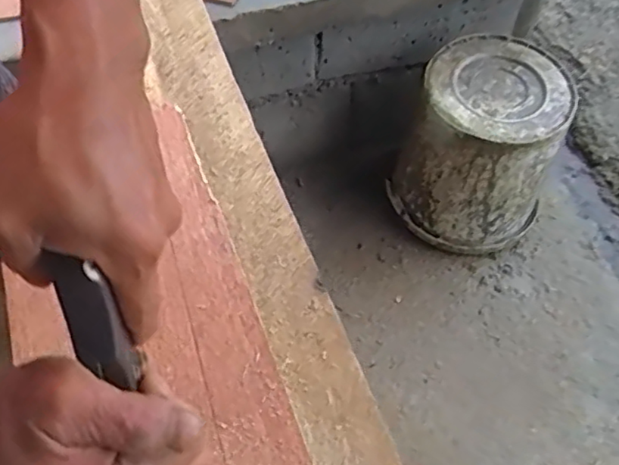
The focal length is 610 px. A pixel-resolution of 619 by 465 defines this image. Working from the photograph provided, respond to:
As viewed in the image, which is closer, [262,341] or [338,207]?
[262,341]

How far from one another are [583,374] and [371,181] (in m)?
0.52

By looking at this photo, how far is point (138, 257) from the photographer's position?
25.6 cm

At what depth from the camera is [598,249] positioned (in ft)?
3.84

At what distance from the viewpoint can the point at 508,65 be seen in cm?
102.7

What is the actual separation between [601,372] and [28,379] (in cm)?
102.1

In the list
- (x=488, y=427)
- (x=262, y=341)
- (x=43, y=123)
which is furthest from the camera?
(x=488, y=427)

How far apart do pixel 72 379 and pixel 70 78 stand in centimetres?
12.0

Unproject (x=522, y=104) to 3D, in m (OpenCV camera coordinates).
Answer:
(0.339, -0.203, 0.967)

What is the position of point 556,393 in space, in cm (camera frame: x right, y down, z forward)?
(41.9, 27.3, 103.1)

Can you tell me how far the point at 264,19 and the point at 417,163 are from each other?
0.37 metres

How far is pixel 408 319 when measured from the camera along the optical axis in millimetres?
1107

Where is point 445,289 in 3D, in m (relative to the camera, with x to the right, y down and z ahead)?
(0.255, 0.107, 1.143)

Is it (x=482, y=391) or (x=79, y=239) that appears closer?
(x=79, y=239)

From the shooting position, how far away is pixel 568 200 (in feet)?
4.26

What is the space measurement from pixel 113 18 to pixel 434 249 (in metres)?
1.00

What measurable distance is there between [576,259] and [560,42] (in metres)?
0.56

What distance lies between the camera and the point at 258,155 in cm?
62.6

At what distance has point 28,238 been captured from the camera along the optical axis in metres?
0.25

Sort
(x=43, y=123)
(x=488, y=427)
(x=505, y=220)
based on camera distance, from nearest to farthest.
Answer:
(x=43, y=123) → (x=488, y=427) → (x=505, y=220)

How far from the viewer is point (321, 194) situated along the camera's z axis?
121.0cm

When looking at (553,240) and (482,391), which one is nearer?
(482,391)

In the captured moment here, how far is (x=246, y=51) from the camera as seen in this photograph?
37.51 inches
